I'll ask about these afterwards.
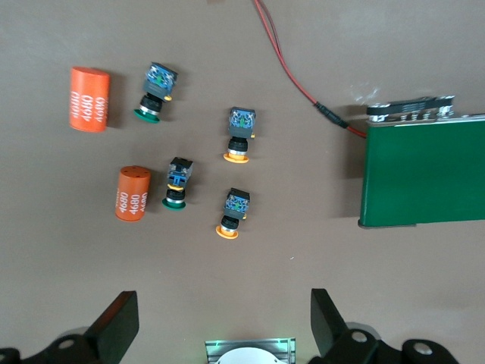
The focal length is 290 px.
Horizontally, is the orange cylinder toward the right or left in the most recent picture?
Left
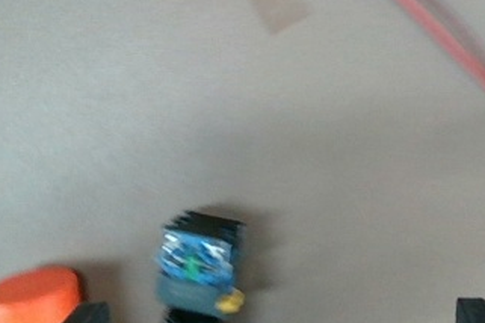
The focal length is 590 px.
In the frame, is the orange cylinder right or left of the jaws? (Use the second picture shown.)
Left
